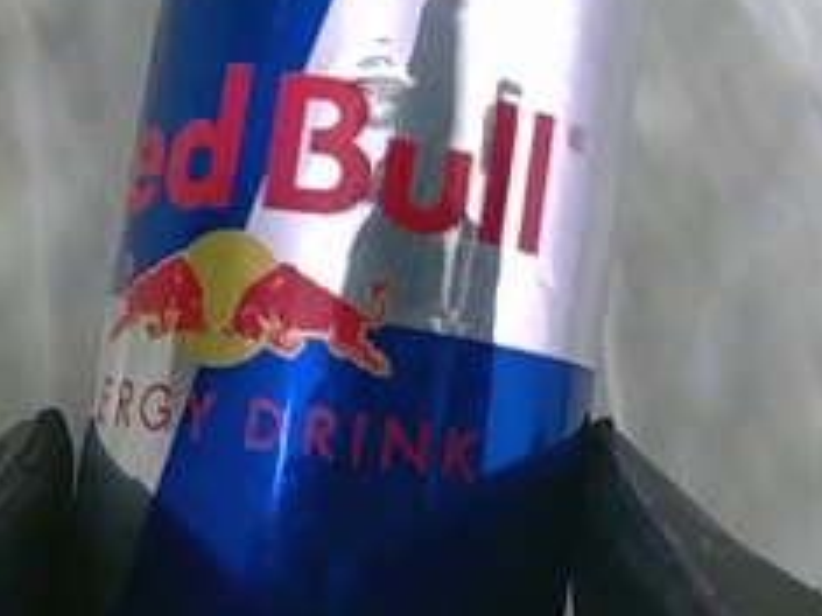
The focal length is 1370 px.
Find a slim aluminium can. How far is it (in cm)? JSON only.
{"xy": [327, 495], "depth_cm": 12.3}
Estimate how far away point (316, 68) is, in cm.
12.8
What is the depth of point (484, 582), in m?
0.127
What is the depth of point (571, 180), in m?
0.136
